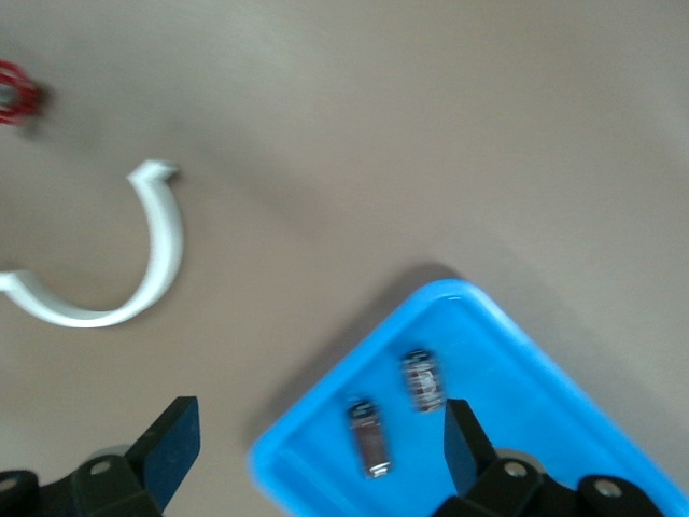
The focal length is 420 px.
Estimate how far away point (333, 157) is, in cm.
34.5
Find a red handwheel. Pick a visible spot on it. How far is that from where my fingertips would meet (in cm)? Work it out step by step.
Where the fingertips would meet: at (321, 420), depth ≈ 16.4 cm
Red handwheel: at (19, 94), depth ≈ 33.4 cm
Ahead = object depth − fingertip depth = 33.4 − 16.4 = 17.0 cm
Right of the fingertips ≈ -25.4 cm
Down from the fingertips ≈ -19.8 cm
Distance = √(ahead² + right² + down²) = √(17.0² + (-25.4)² + (-19.8)²) = 36.4 cm
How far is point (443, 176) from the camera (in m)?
0.342
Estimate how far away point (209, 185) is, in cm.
35.6
